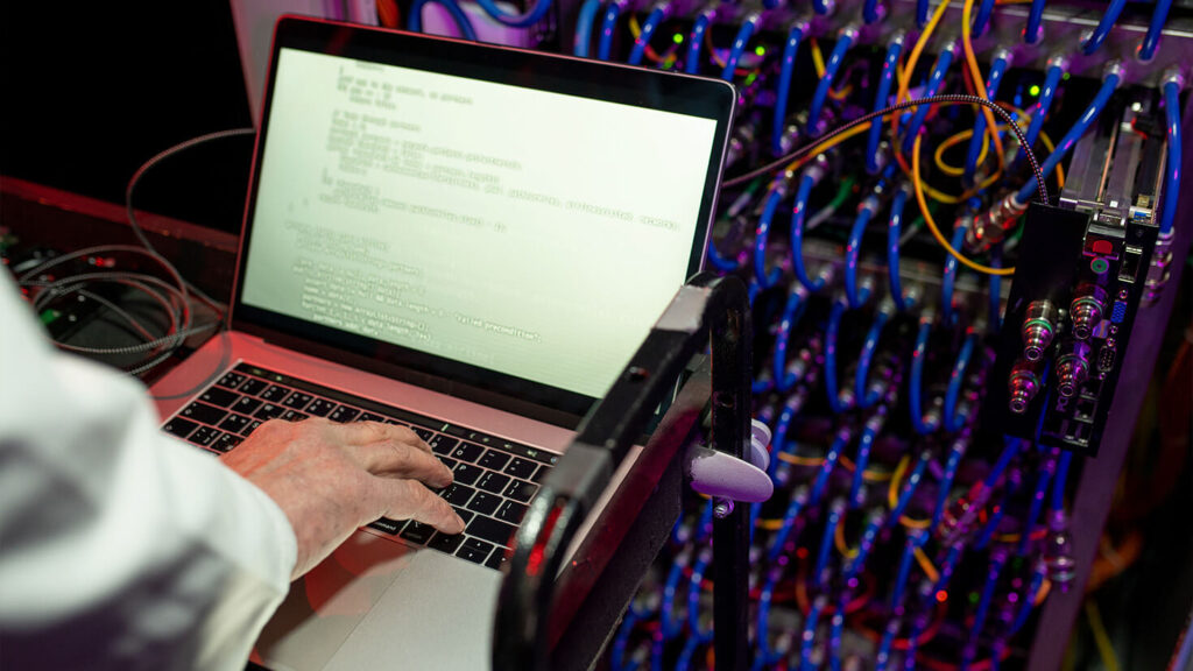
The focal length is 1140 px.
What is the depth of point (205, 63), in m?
1.081
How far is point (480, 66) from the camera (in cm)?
84.1
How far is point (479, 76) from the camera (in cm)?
84.2
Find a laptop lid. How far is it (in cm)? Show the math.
Pixel: (471, 206)
Opposite edges: (249, 199), (707, 218)
Apparent size = sqrt((707 - 249)**2 + (218 - 199)**2) = 458 px
Real size ~ 34.5 cm
Depth = focal length * real size / apparent size = 1140 * 34.5 / 458 = 85.9 cm
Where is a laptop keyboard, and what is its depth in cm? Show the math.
Pixel: (456, 445)
Opposite edges: (202, 391), (524, 503)
Apparent size = sqrt((524 - 202)**2 + (503 - 391)**2) = 341 px
Real size ~ 25.0 cm
Depth = focal length * real size / apparent size = 1140 * 25.0 / 341 = 83.6 cm
